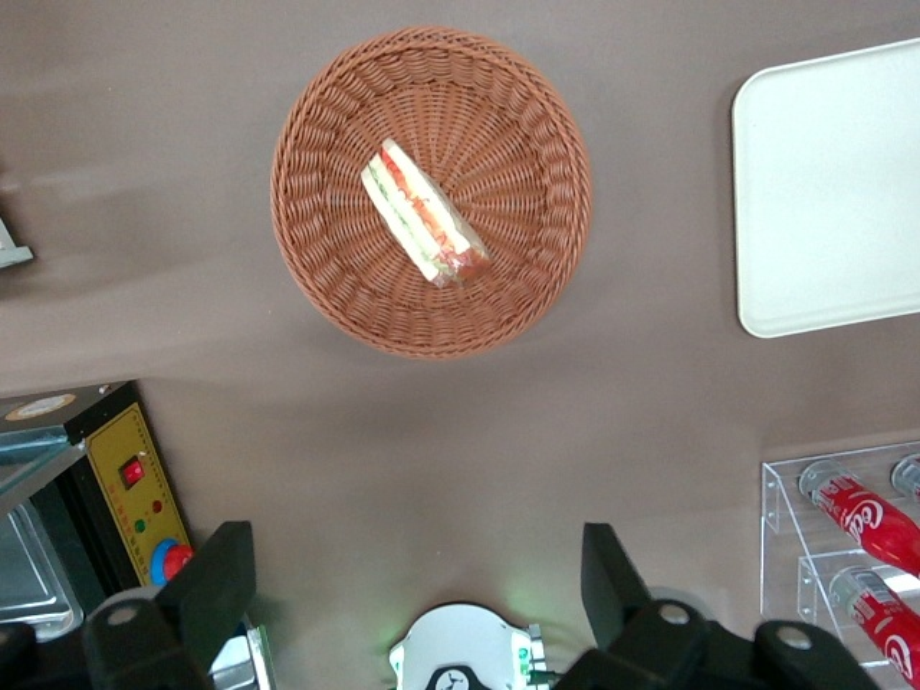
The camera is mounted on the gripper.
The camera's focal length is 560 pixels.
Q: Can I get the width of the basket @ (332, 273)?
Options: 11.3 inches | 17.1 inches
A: 11.3 inches
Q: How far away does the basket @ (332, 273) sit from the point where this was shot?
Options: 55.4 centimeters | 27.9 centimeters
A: 55.4 centimeters
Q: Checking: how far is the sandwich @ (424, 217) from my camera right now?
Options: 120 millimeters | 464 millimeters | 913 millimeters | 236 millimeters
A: 464 millimeters
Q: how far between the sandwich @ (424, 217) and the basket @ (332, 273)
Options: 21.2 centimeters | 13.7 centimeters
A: 13.7 centimeters
